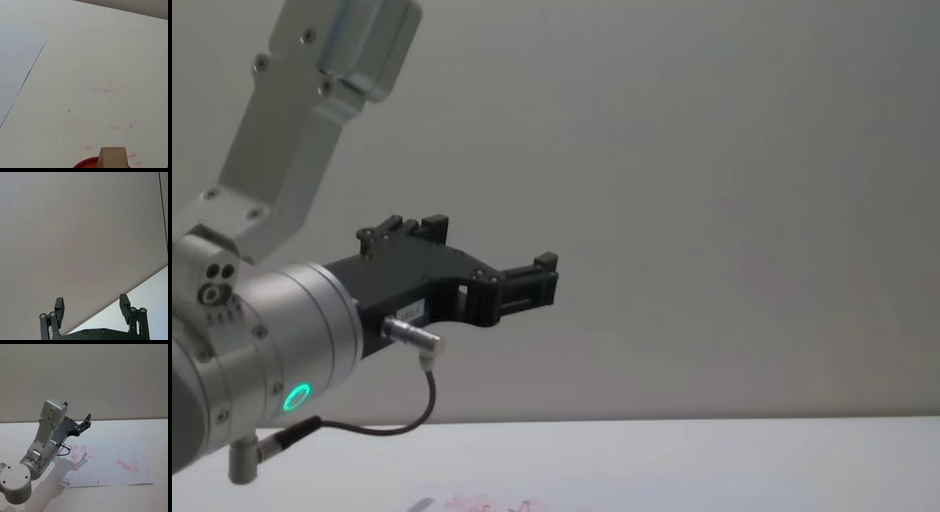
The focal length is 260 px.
**From the spot at pixel (x=6, y=61), how far is the spot at pixel (x=107, y=167), in centimeters? Digits only.**
18.6

**Say how far the spot at pixel (x=138, y=74) is from the spot at pixel (x=127, y=18). Report lengths in centimeters. Digits only.**
12.2

**how far away is the spot at pixel (x=166, y=157) from the spot at pixel (x=31, y=99)
Report lengths in centimeters. Digits only.**
15.1

**What depth would a depth sensor at the camera report for the spot at pixel (x=166, y=157), in centimeters? Digits only.**
24.2

**which one is more distant the spot at pixel (x=107, y=167) or the spot at pixel (x=138, y=74)**
spot at pixel (x=138, y=74)

**distance camera the spot at pixel (x=127, y=18)
Report lengths in centimeters. Digits only.**
39.9

